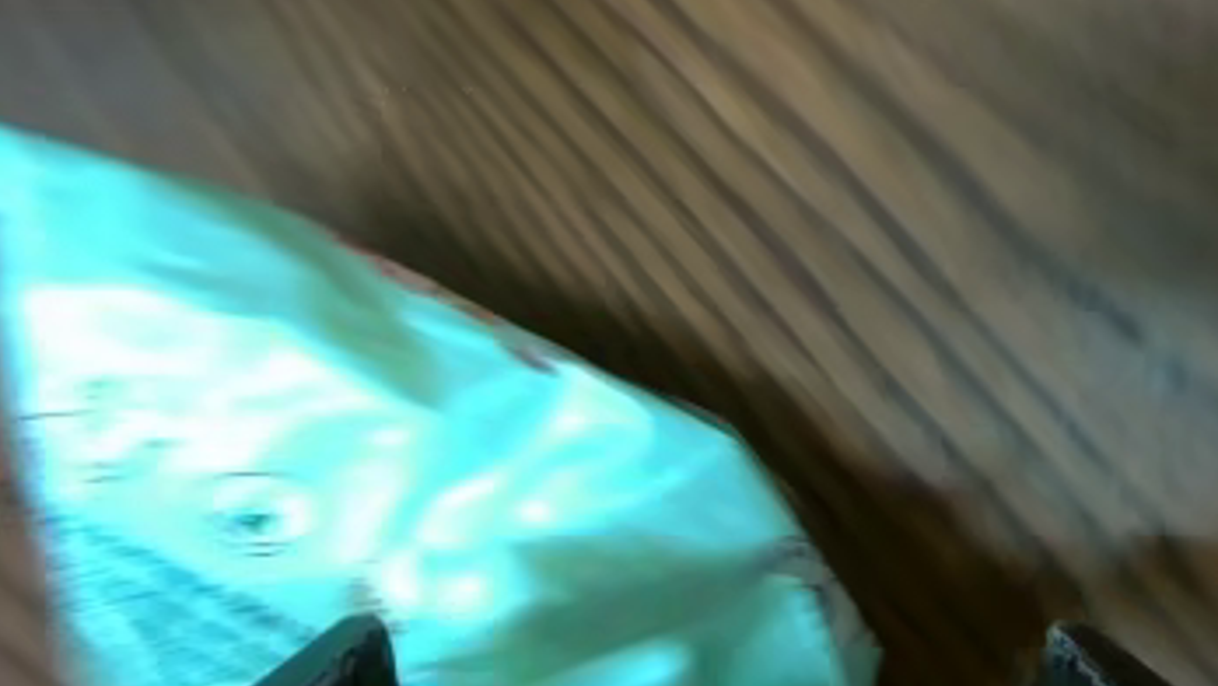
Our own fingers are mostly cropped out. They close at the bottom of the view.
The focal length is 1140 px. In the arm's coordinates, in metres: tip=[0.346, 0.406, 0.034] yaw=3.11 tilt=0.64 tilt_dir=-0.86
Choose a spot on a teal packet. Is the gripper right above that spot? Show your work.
Teal packet: at (316, 449)
Spot straight below the gripper: (764, 643)
Offset right in the image ~ -0.045 m
Offset up in the image ~ 0.017 m
Image right, in the arm's axes = (cos(yaw), sin(yaw)) = (cos(3.11), sin(3.11)) = (-1.000, 0.032)
Image up, in the arm's axes = (-sin(yaw), cos(yaw)) = (-0.032, -1.000)
Move = offset right * image right + offset up * image up = -0.045 * (-1.000, 0.032) + 0.017 * (-0.032, -1.000) = (0.044, -0.018) m
New position = tip + move = (0.346, 0.406) + (0.044, -0.018) = (0.390, 0.388) m
Length of the move = sqrt(0.044**2 + (-0.018)**2) = 0.048 m
Lined up (within 0.02 m)? 0.048 >= 0.02, so no
